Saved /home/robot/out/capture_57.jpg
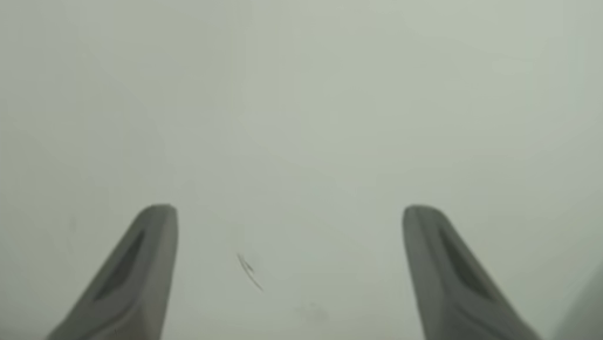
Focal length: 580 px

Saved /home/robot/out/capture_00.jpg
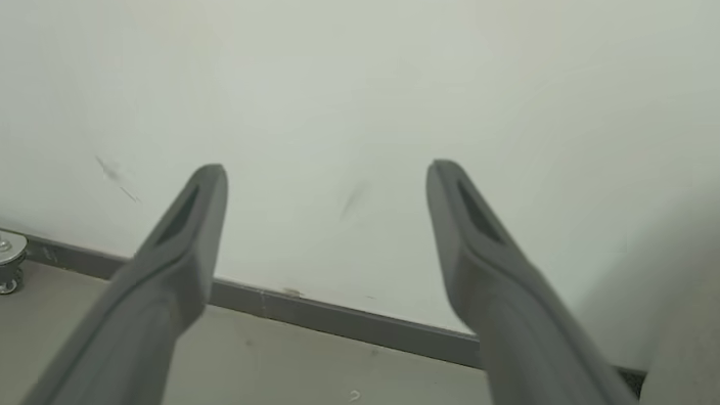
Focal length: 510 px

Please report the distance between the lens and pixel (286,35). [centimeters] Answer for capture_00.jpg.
36.7 cm from the camera.
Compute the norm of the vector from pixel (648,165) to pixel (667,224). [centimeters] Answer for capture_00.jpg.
I get 5.5 cm.
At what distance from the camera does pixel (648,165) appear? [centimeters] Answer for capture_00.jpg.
That's 36.4 cm.
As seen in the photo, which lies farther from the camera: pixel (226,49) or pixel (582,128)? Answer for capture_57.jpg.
It's pixel (582,128).
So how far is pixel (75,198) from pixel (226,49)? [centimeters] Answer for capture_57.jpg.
approx 24.1 cm
